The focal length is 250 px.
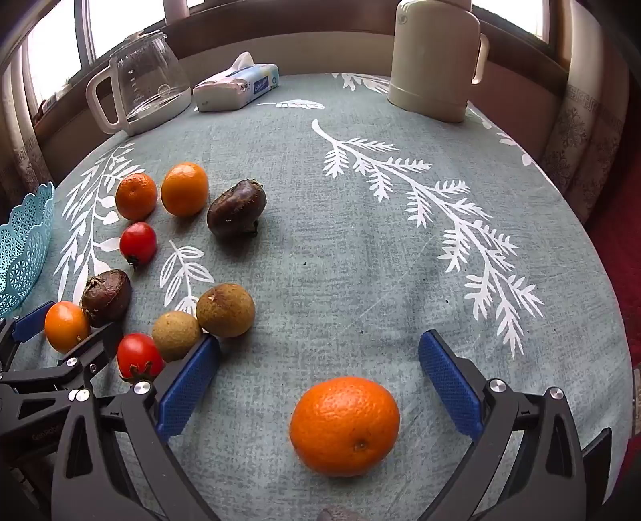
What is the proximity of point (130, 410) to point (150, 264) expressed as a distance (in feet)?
0.398

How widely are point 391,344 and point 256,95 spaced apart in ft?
1.295

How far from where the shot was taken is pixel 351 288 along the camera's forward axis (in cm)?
12.8

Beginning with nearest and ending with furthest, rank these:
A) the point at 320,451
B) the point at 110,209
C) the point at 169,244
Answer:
the point at 320,451, the point at 169,244, the point at 110,209

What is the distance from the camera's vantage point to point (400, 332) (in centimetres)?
11.3

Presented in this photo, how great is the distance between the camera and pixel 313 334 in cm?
11.5

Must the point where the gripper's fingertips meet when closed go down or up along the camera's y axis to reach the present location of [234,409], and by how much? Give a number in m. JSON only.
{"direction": "down", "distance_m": 0.029}

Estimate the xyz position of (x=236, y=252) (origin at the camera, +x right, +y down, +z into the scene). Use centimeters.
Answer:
(-5.1, -0.7, 14.6)

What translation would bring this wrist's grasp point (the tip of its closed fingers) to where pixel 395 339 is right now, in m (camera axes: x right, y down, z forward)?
(0.036, 0.000, -0.018)

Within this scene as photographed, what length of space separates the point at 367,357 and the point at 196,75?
2.258ft

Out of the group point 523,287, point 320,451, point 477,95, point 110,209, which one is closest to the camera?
point 320,451

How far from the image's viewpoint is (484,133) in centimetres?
24.8

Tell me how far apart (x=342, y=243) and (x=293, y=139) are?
0.139m

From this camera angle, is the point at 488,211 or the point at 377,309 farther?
the point at 488,211

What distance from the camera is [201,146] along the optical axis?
229 millimetres

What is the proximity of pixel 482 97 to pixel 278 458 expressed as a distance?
0.770 metres

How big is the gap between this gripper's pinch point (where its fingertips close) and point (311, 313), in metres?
0.015

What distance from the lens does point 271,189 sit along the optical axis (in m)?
0.178

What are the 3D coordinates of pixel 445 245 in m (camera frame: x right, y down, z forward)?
(0.081, -0.012, 0.142)

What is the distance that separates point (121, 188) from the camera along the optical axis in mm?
148

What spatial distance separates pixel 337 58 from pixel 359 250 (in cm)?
54.1

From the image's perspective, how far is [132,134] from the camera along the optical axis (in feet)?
1.042

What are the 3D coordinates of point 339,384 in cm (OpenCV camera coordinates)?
(0.7, 4.2, 7.8)

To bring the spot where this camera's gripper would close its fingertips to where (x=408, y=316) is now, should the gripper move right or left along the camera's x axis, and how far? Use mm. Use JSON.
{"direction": "right", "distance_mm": 44}

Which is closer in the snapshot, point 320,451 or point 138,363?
point 320,451

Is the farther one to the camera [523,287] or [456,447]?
[523,287]

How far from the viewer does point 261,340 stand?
11.4 centimetres
